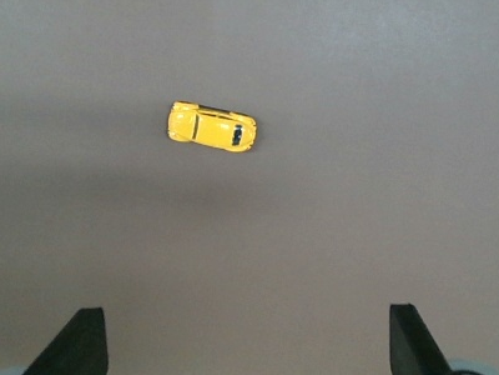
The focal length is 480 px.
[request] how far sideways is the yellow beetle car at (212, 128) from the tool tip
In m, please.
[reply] Taken left-right from the claw, the yellow beetle car at (212, 128) is located 0.064 m left.
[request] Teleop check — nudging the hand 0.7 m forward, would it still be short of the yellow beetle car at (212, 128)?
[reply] no
